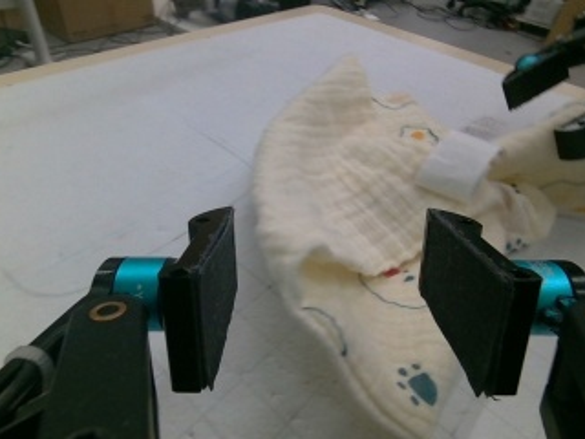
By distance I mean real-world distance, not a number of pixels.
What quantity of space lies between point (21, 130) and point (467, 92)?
381mm

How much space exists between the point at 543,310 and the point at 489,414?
0.347ft

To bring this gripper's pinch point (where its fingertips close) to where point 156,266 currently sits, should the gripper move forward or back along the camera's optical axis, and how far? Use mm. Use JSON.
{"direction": "back", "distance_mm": 34}

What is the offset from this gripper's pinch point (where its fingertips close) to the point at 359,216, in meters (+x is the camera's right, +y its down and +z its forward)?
(0.024, -0.009, 0.082)

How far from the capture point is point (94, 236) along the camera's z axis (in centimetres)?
20.4

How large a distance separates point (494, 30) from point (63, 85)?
329.8 centimetres

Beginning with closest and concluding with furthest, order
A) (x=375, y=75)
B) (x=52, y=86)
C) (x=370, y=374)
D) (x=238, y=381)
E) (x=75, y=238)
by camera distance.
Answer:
1. (x=370, y=374)
2. (x=238, y=381)
3. (x=75, y=238)
4. (x=52, y=86)
5. (x=375, y=75)

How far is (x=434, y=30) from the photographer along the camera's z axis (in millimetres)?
2748

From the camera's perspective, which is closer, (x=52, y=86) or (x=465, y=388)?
(x=465, y=388)

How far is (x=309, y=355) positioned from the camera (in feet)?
0.544

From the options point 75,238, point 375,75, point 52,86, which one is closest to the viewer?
point 75,238

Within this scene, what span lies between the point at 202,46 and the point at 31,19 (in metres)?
1.596

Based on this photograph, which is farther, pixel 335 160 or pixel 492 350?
pixel 335 160

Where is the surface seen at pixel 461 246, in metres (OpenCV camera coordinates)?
(0.035, 0.005, 0.082)

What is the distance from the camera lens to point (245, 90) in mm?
343

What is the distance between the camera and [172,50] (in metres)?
0.398

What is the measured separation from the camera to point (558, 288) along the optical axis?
0.073 m

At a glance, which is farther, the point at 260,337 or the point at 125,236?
the point at 125,236

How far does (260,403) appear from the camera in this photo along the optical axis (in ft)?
0.490

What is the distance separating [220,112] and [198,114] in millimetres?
17

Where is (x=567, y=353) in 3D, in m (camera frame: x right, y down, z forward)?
(0.044, 0.022, 0.064)

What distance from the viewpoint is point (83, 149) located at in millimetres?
260

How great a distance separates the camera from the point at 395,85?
1.257 feet

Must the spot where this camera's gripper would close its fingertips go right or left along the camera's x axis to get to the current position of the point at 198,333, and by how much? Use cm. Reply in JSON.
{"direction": "left", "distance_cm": 2.6}

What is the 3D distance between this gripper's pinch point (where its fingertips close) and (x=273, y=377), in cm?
7.3

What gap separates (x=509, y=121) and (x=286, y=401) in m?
0.313

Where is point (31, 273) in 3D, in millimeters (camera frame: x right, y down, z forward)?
(-122, 25, 184)
